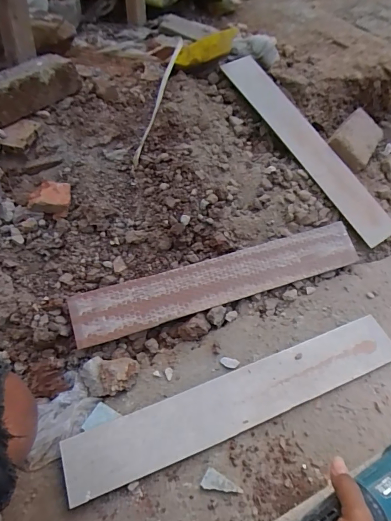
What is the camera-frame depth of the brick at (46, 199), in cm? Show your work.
Edges: (27, 200), (71, 200)
Actual span across the view ≈ 8.5 cm
Span in the image = 71 - 27 = 44 px
Focal length ≈ 360 px
Distance = focal length × actual span / span in the image = 360 × 8.5 / 44 = 69.5 cm
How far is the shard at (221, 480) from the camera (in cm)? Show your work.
Edges: (207, 469), (243, 493)
Actual span across the view ≈ 6.5 cm
Span in the image = √((243 - 207)² + (493 - 469)²) = 43 px
Distance = focal length × actual span / span in the image = 360 × 6.5 / 43 = 54.4 cm
